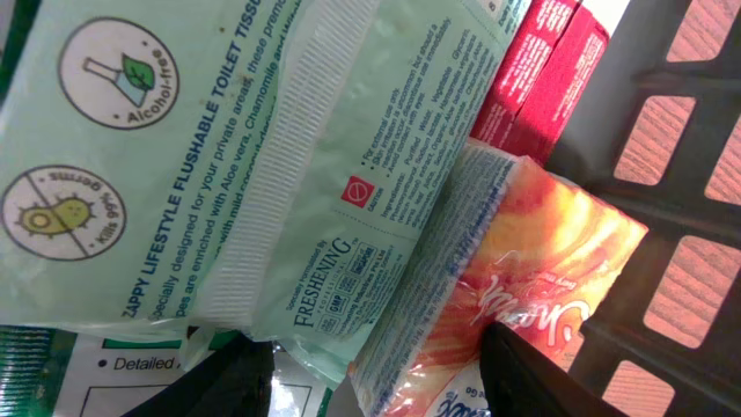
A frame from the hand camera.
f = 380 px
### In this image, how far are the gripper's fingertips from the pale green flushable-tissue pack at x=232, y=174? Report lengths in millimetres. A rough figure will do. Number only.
59

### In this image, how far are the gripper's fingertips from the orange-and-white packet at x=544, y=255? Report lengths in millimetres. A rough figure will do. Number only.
47

